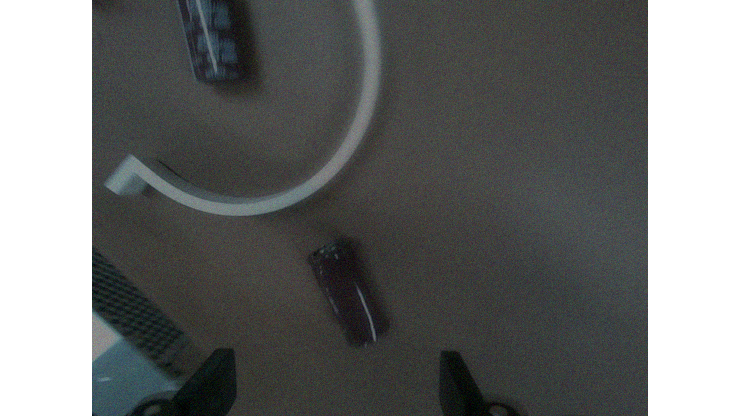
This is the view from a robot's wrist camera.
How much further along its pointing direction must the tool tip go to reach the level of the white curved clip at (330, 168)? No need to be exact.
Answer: Around 6 centimeters.
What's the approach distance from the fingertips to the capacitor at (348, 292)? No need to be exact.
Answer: Around 7 centimeters.
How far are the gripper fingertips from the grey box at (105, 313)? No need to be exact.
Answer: Around 15 centimeters.
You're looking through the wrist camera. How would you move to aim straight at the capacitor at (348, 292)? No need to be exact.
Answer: Right by 0 centimeters, then up by 2 centimeters.
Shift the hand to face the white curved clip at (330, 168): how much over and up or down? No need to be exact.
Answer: Left by 1 centimeter, then up by 9 centimeters.
